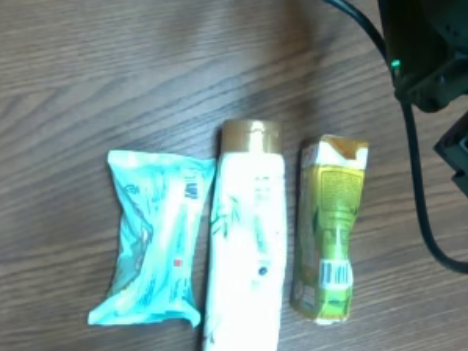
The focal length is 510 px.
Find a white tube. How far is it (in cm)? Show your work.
Location: (248, 245)
Edges: (210, 251), (285, 256)
Apparent size = sqrt((285 - 210)^2 + (256 - 251)^2) = 75 px
True size: about 5.5 cm
Depth = focal length * true size / apparent size = 510 * 5.5 / 75 = 37.4 cm
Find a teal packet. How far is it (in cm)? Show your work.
Location: (160, 180)
Edges: (143, 323), (160, 154)
Apparent size = sqrt((160 - 143)^2 + (323 - 154)^2) = 170 px
True size: about 12.2 cm
Depth = focal length * true size / apparent size = 510 * 12.2 / 170 = 36.6 cm
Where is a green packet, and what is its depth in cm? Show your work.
Location: (334, 157)
Edges: (316, 321), (336, 136)
Apparent size = sqrt((336 - 316)^2 + (321 - 136)^2) = 186 px
True size: about 13.3 cm
Depth = focal length * true size / apparent size = 510 * 13.3 / 186 = 36.5 cm
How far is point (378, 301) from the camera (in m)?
0.42
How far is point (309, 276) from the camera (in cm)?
37.4
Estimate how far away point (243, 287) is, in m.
0.36
